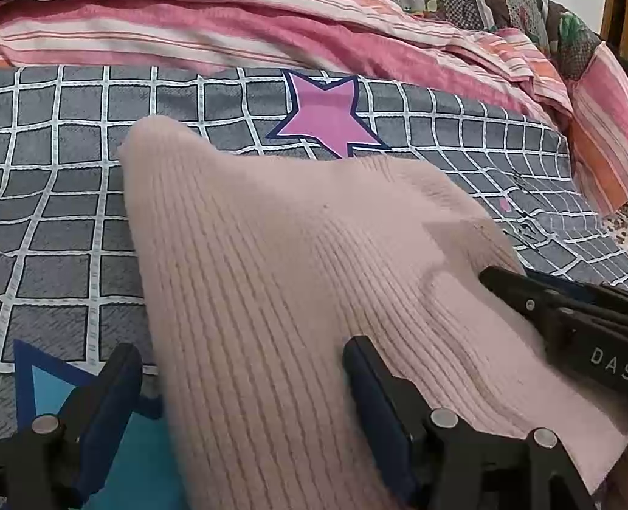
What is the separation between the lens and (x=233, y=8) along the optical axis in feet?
0.98

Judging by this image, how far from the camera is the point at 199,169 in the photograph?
182mm

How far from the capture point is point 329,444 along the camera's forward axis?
93 mm

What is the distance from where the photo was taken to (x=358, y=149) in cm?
34.1

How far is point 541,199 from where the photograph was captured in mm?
384

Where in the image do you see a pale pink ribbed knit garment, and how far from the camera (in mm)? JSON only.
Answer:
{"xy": [276, 268], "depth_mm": 138}

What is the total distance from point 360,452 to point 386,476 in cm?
1.6

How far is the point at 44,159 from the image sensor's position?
0.23 metres

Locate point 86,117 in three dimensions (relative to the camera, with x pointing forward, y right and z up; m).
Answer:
(0.248, -0.181, 0.114)

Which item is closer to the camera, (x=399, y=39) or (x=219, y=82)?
(x=219, y=82)

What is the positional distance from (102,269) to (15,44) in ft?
0.90

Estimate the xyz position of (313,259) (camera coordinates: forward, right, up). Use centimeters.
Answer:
(14.8, 0.0, -0.2)

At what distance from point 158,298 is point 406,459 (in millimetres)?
97

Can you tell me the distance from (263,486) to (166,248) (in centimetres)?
9.6

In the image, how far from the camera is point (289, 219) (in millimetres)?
165

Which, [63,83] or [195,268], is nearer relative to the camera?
[195,268]

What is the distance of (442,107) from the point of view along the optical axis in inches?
15.15

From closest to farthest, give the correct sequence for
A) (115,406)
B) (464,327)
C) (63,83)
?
(115,406)
(464,327)
(63,83)
